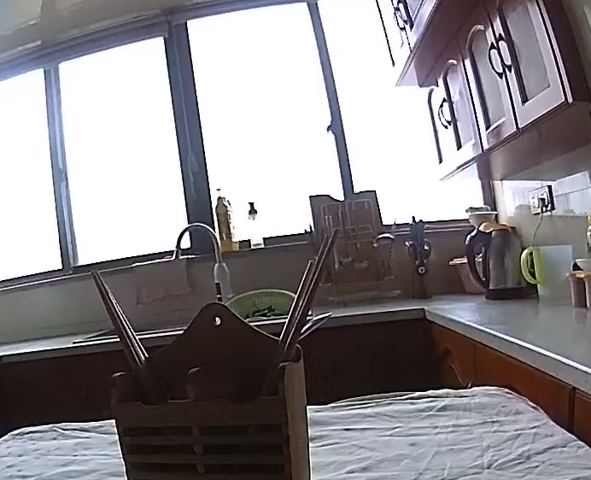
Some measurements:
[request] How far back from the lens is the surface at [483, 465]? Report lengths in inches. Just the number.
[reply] 18.0
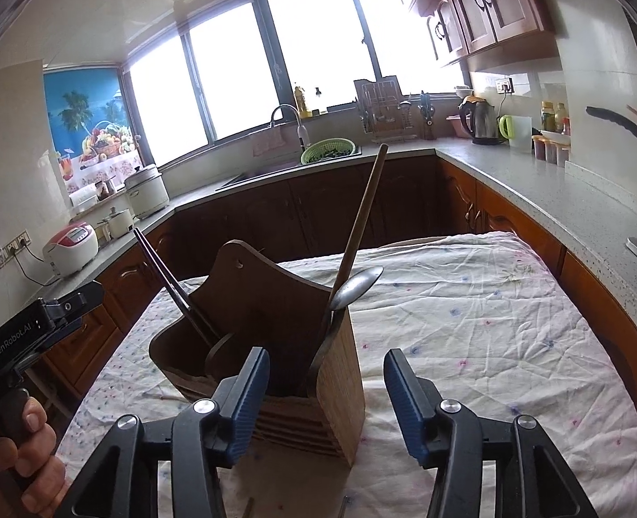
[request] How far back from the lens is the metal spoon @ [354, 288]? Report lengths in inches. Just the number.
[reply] 5.6
